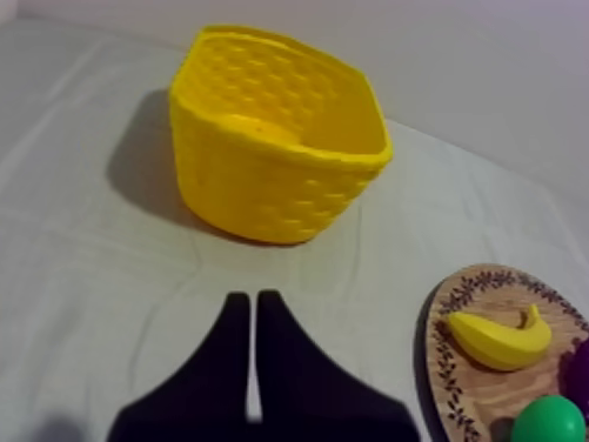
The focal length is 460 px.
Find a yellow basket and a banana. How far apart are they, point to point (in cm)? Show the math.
Yellow basket: pixel (263, 194), depth ≈ 35.5 cm
Banana: pixel (496, 337), depth ≈ 34.8 cm
Gap across the image ≈ 24.1 cm
Depth gap = 35.5 - 34.8 = 0.7 cm
Distance = √(gap across the image² + depth gap²) = √(24.1² + 0.7²) = 24.1 cm
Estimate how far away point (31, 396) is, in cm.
24.8
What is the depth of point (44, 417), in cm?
24.1
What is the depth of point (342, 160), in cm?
32.9
